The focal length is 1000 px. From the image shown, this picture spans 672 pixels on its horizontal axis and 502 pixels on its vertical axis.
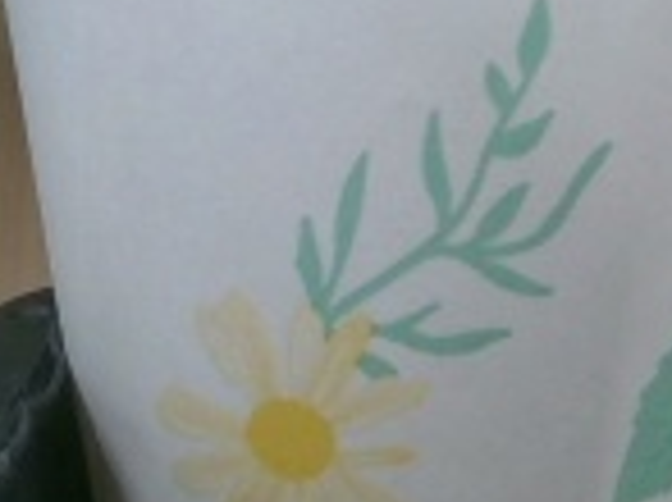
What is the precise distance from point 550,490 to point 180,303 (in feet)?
0.095

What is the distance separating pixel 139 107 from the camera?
0.209ft

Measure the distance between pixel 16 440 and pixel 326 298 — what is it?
0.026 m

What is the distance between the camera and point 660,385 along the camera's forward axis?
2.76 inches

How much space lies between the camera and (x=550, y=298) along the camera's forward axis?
0.065m

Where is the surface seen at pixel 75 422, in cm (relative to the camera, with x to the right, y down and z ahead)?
(-2.2, 1.4, 8.1)

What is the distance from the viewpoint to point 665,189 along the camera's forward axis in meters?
0.065

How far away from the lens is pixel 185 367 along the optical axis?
0.069 metres

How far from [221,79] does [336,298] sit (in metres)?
0.016

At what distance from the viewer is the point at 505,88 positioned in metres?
0.060

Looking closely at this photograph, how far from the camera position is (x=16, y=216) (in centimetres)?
27.8

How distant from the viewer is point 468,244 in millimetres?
63

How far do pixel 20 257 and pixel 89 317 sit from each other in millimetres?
205

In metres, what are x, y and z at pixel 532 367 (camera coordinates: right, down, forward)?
(0.013, 0.008, 0.066)

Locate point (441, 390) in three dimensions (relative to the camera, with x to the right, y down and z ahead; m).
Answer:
(0.007, 0.009, 0.066)

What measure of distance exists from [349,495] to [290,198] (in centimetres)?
2.2

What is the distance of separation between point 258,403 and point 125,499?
0.73 inches

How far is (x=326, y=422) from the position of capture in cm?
6.8
